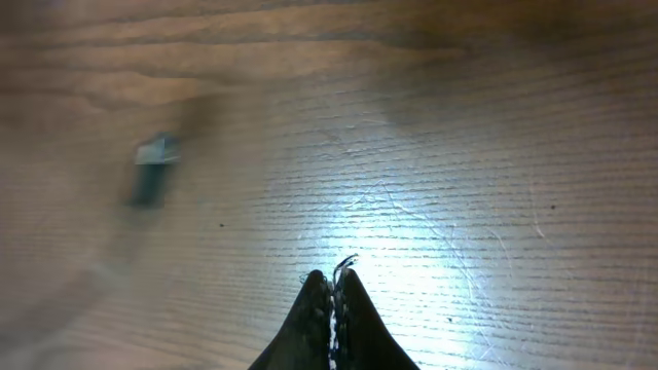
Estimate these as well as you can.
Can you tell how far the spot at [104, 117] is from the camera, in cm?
20.2 centimeters.
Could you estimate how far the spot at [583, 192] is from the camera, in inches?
5.4 inches.
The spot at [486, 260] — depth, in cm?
15.8 centimeters.
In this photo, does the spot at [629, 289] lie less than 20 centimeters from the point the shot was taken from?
Yep.
